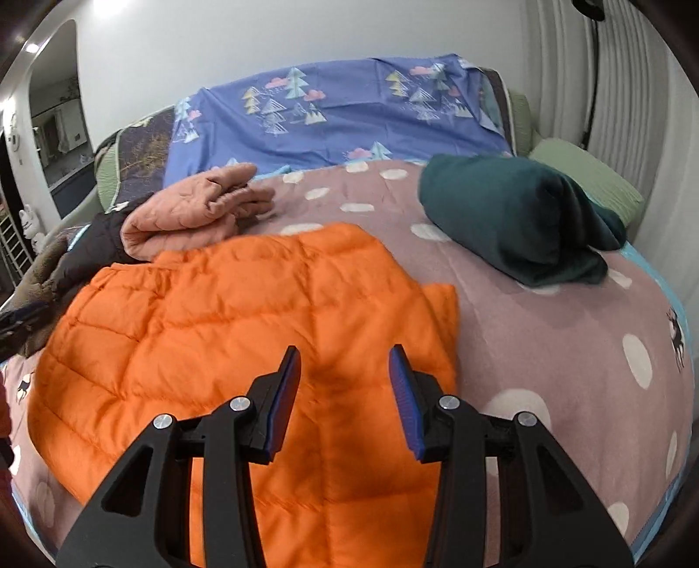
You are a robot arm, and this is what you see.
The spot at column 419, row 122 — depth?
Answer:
0.863 meters
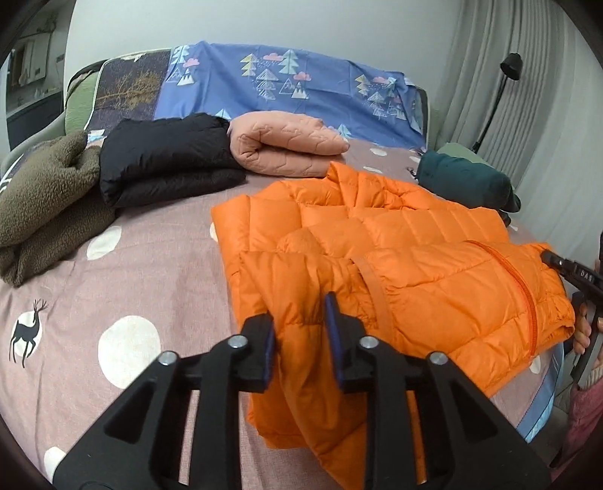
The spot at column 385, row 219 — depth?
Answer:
0.230 meters
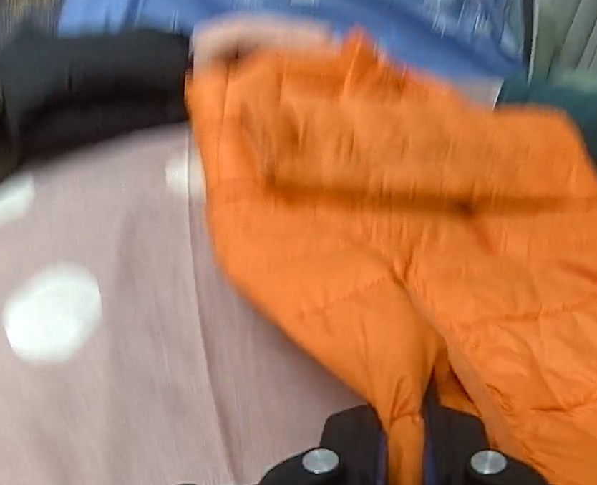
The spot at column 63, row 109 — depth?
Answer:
0.368 meters
